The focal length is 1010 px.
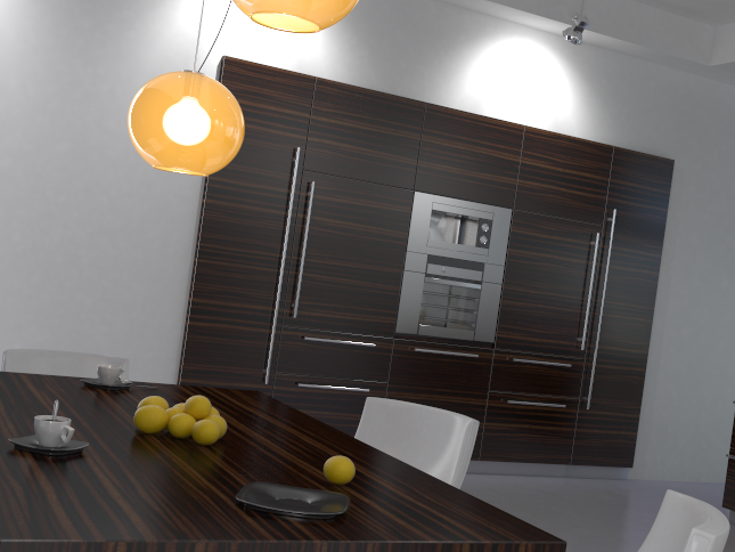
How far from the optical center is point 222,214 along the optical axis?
20.5 feet

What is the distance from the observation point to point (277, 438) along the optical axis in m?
2.93

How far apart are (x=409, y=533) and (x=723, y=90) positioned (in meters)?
6.83

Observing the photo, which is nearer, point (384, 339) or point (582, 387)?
point (384, 339)

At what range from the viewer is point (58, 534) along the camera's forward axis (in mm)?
1716

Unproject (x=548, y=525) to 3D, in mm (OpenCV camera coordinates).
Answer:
(1050, 1443, 5806)

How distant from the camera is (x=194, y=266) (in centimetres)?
623

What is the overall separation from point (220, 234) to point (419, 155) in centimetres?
147

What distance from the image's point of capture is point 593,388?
750 centimetres

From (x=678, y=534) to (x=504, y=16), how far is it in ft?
16.3

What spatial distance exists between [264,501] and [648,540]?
1265mm

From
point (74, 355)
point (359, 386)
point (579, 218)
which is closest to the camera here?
point (74, 355)

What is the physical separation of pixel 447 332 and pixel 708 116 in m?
2.87

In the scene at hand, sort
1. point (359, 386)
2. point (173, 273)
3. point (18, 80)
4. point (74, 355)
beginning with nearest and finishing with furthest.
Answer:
point (74, 355), point (18, 80), point (173, 273), point (359, 386)

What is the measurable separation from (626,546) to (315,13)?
4093 mm

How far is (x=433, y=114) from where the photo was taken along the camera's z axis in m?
6.81

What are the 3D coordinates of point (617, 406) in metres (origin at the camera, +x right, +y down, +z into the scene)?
(1.90, 0.99, 7.60)

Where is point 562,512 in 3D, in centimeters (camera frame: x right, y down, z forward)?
(121, 146, 620)

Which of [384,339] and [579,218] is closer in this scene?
[384,339]

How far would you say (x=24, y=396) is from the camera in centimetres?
310

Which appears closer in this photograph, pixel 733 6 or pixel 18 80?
pixel 18 80

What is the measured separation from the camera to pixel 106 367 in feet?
11.5

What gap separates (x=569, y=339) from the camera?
291 inches
